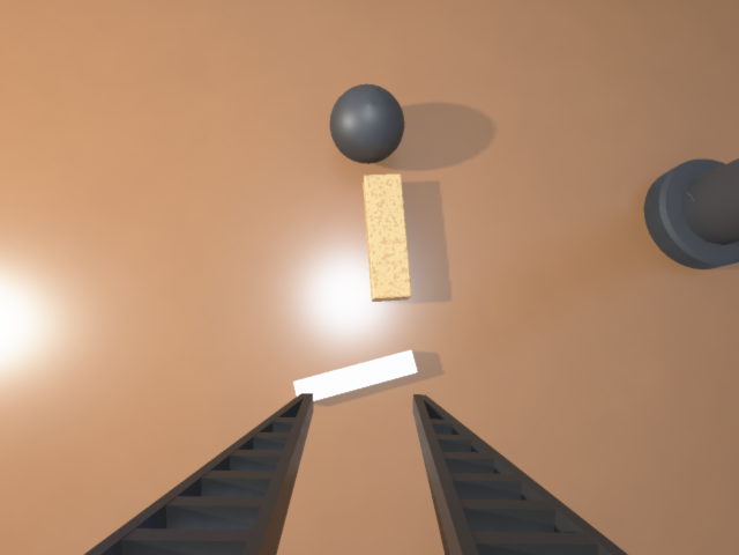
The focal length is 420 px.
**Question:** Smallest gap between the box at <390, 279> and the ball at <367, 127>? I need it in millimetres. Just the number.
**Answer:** 9

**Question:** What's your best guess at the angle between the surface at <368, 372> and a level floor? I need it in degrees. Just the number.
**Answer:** 0

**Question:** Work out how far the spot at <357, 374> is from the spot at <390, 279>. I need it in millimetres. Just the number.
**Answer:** 72

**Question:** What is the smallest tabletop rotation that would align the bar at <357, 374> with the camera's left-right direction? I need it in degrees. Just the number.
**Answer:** 15

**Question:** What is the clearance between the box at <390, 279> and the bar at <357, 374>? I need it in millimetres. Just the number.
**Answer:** 38

